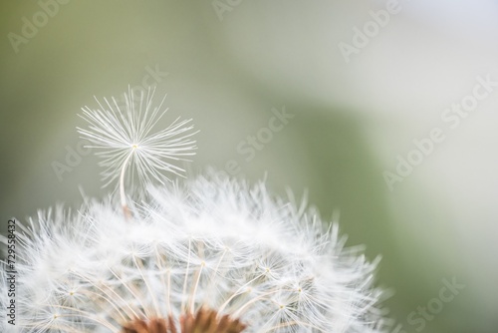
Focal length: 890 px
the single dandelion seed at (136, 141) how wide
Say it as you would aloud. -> Twelve millimetres
